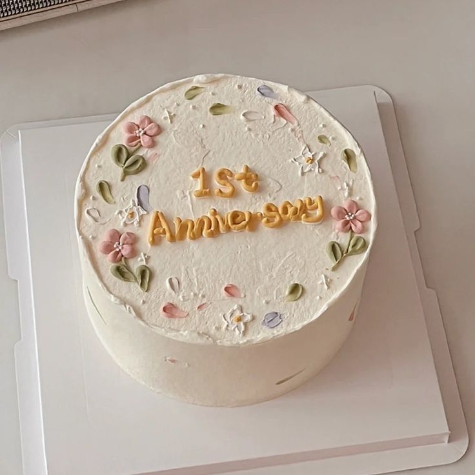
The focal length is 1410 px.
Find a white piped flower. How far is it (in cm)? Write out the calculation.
Location: (308, 161)
Endpoints: (293, 162), (324, 155)
Size in the image = √((324 - 293)² + (162 - 155)²) = 32 px
Physical size ≈ 1.7 cm
Distance from the camera = focal length · physical size / size in the image = 1410 · 1.7 / 32 = 74.9 cm
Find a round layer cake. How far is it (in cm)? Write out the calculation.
Location: (225, 239)
Endpoints: (212, 404), (235, 77)
Size in the image = √((235 - 212)² + (404 - 77)²) = 328 px
Physical size ≈ 17.6 cm
Distance from the camera = focal length · physical size / size in the image = 1410 · 17.6 / 328 = 75.7 cm
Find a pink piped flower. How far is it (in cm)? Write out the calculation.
Location: (350, 217)
Endpoints: (330, 211), (368, 220)
Size in the image = √((368 - 330)² + (220 - 211)²) = 39 px
Physical size ≈ 2.1 cm
Distance from the camera = focal length · physical size / size in the image = 1410 · 2.1 / 39 = 75.9 cm
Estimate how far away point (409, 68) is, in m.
0.937
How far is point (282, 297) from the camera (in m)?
0.738
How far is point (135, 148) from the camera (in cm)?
77.2
